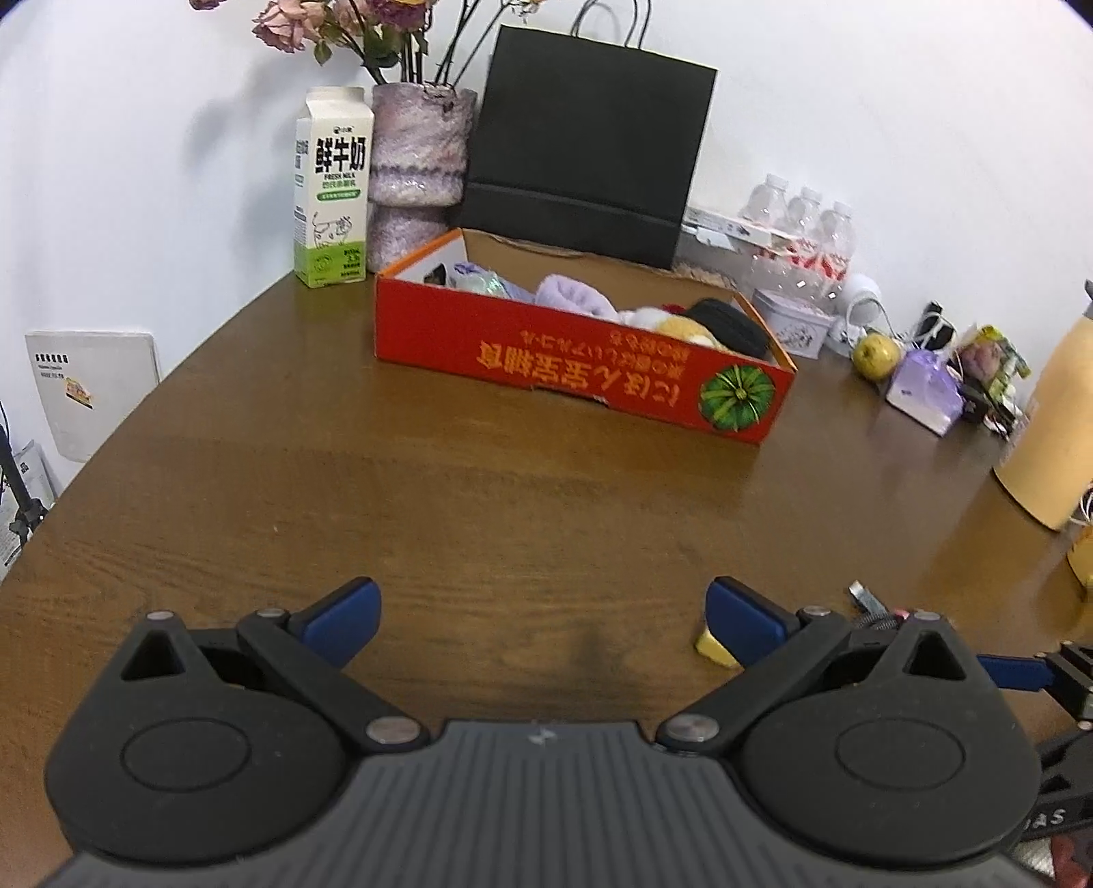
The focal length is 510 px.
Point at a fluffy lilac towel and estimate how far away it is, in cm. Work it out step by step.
Pixel: (567, 294)
Edges: (538, 288), (611, 303)
Span in pixels = √((611 − 538)² + (303 − 288)²) = 75 px
Real span ≈ 6.4 cm
Depth = focal length × real span / span in pixels = 510 × 6.4 / 75 = 43.5 cm
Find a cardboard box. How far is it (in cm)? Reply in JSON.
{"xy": [438, 328], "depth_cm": 36.7}
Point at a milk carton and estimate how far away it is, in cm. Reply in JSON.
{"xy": [335, 124], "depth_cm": 41.6}
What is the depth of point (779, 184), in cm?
57.7
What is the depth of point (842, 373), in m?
0.603
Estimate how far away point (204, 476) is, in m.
0.249
